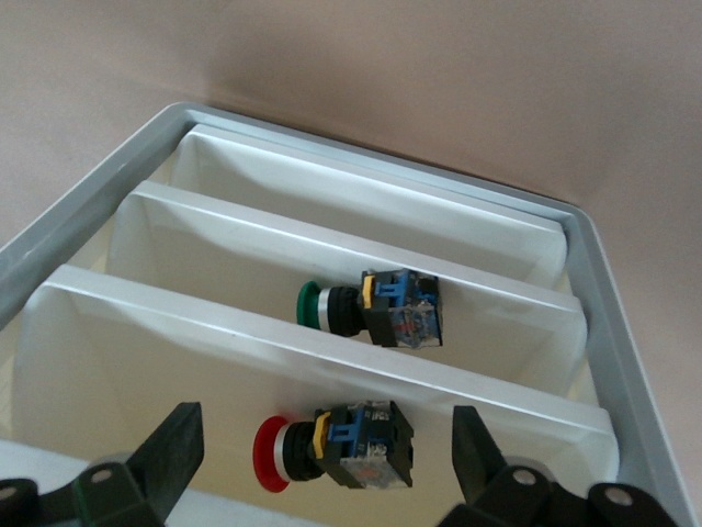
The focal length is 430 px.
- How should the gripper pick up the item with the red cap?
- Grip its body gently, without pressing the cap.
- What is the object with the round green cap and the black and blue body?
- It looks like an electrical push-button switch.
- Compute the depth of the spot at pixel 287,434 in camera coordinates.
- 0.221 metres.
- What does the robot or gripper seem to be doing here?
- It seems to be picking up or placing parts in a white divided bin.
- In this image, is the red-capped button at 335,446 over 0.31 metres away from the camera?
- No.
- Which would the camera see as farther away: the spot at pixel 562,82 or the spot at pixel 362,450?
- The spot at pixel 562,82.
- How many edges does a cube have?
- A cube has twelve edges.
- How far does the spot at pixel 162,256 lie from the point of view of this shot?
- 0.256 metres.
